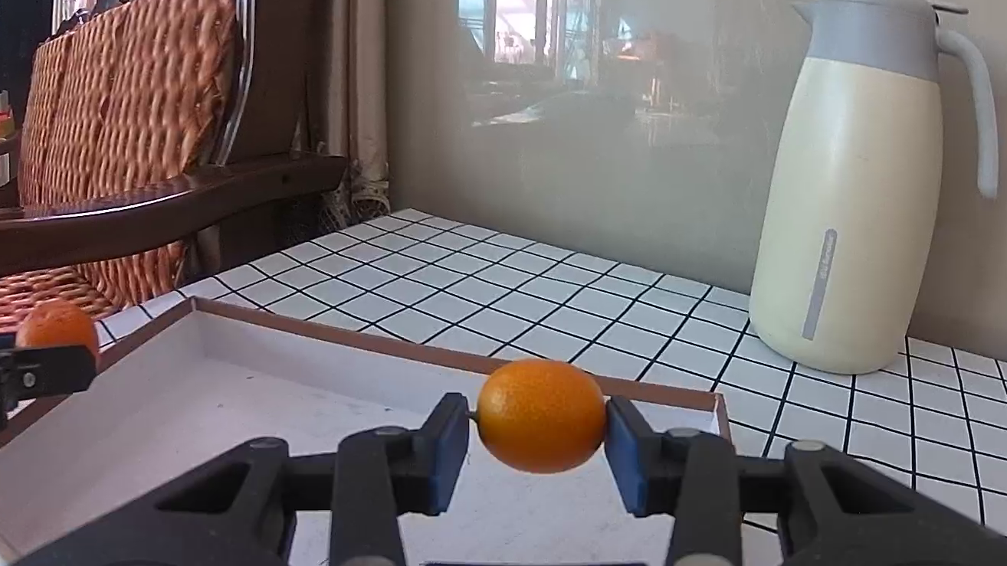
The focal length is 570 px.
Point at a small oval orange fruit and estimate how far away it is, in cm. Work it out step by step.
Location: (540, 410)
Edges: (541, 359), (541, 472)
Apparent size = 472 − 359 = 113 px
Real size ≈ 2.8 cm
Distance = focal length × real size ÷ apparent size = 570 × 2.8 ÷ 113 = 14.1 cm
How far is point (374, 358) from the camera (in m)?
0.311
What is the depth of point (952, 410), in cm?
32.3
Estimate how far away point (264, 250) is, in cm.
63.4
